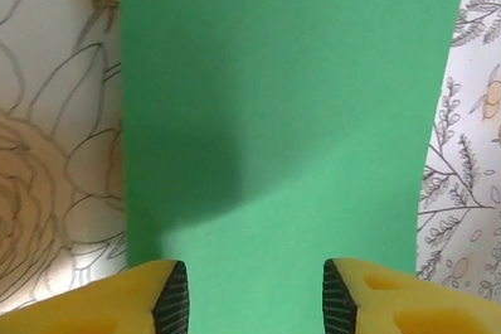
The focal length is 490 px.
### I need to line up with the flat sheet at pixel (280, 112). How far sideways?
right: 0.5 cm

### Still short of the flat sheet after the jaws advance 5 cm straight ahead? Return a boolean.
false

